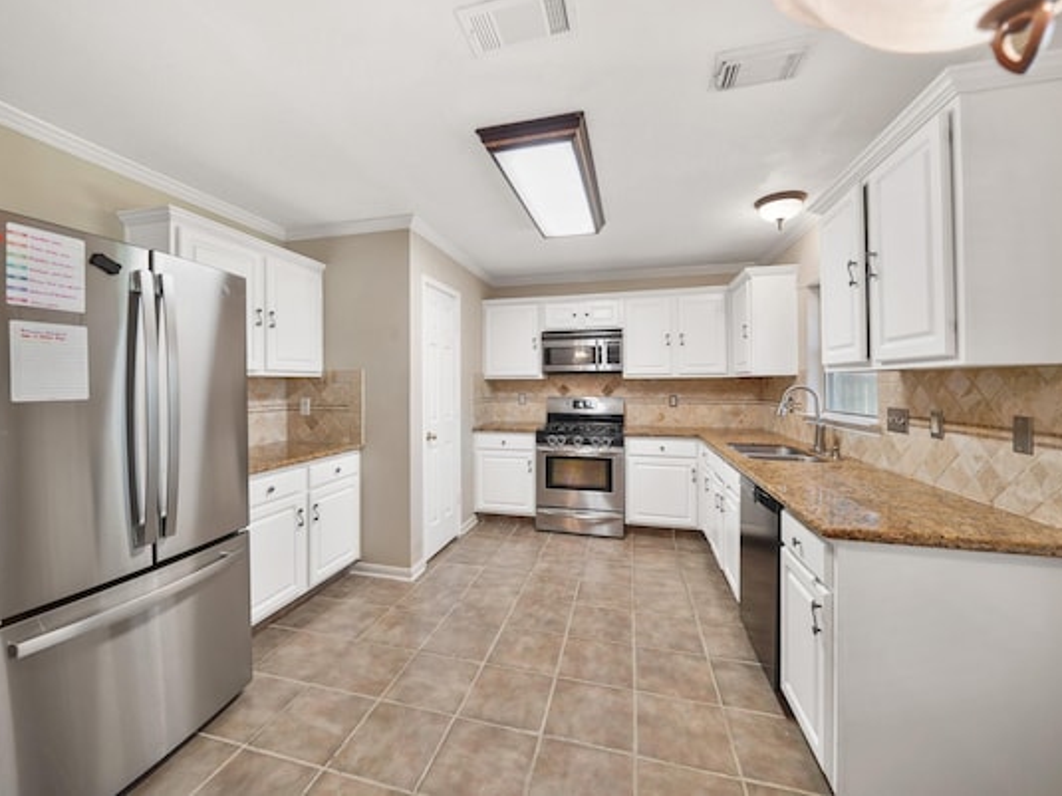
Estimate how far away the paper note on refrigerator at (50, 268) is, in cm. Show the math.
Endpoints: (46, 229), (46, 310)
Actual span ~ 22.9 cm
Span in pixels = 310 - 229 = 81 px
Focal length ~ 470 px
Distance from the camera = focal length * actual span / span in pixels = 470 * 22.9 / 81 = 132.9 cm
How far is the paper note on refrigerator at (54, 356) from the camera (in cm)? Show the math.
Endpoints: (49, 322), (49, 402)
Actual span ~ 22.7 cm
Span in pixels = 402 - 322 = 80 px
Distance from the camera = focal length * actual span / span in pixels = 470 * 22.7 / 80 = 133.4 cm
